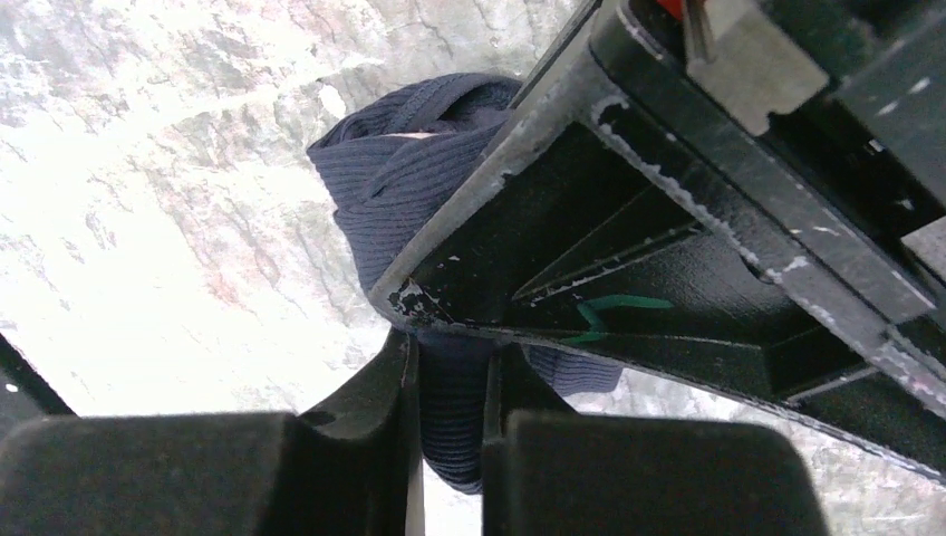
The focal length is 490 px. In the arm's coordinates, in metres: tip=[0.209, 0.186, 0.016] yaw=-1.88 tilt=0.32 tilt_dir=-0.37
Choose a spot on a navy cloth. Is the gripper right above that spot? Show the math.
Navy cloth: at (392, 175)
Going straight down, the gripper lands at: (463, 304)
Offset right in the image: about -0.012 m
Offset up in the image: about 0.058 m
Image right, in the arm's axes = (cos(yaw), sin(yaw)) = (cos(-1.88), sin(-1.88)) = (-0.304, -0.953)
Image up, in the arm's axes = (-sin(yaw), cos(yaw)) = (0.953, -0.304)
Move = offset right * image right + offset up * image up = -0.012 * (-0.304, -0.953) + 0.058 * (0.953, -0.304) = (0.059, -0.006) m
New position = tip + move = (0.209, 0.186) + (0.059, -0.006) = (0.268, 0.180) m
Length of the move = sqrt(0.059^2 + (-0.006)^2) = 0.059 m
Lined up (within 0.02 m)? 0.059 >= 0.02, so no
